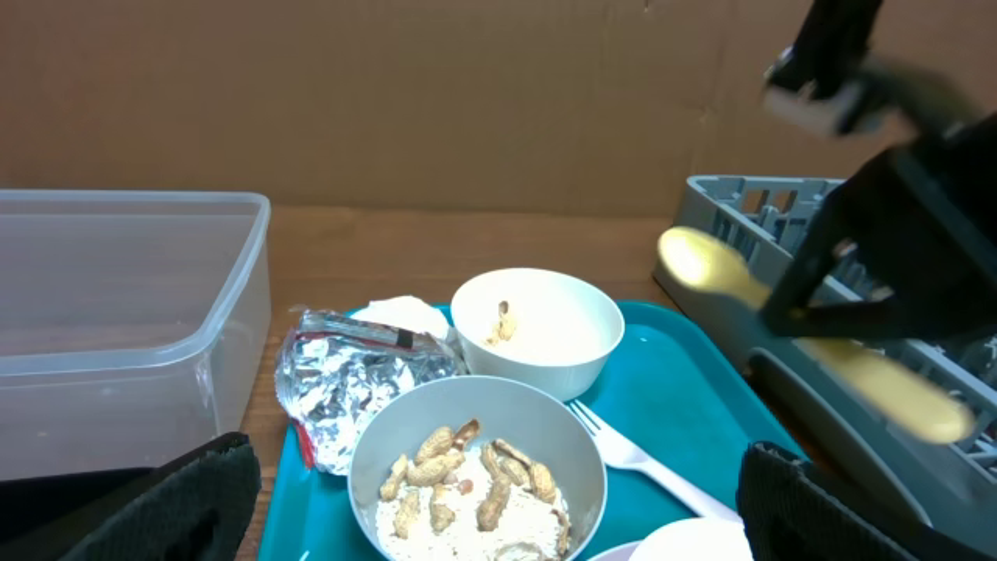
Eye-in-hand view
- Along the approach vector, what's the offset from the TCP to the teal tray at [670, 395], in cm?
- Something like 21.7 centimeters.
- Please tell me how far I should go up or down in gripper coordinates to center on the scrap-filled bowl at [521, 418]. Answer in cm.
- The up/down offset of the scrap-filled bowl at [521, 418] from the tool axis, in the end effector's frame, is 12.2 centimeters down.
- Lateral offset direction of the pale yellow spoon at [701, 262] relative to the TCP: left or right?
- Right, that's it.
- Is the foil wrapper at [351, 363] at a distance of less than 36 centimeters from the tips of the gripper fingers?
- yes
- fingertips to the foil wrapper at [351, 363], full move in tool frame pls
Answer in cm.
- The hand-frame displacement from the fingertips to the foil wrapper at [351, 363] is 8.5 centimeters left, 9.8 centimeters down and 16.9 centimeters forward.
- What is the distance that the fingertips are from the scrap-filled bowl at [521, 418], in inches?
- That's about 7.7 inches.
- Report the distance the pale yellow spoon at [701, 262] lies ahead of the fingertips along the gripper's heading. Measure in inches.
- Approximately 7.3 inches.
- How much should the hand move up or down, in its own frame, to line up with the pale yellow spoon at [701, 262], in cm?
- In the gripper frame, the vertical correction needed to align with the pale yellow spoon at [701, 262] is 4.1 centimeters down.
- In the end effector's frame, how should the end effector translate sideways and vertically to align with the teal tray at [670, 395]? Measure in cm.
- The sideways and vertical offset from the gripper's axis to the teal tray at [670, 395] is 12.2 centimeters right and 15.8 centimeters down.
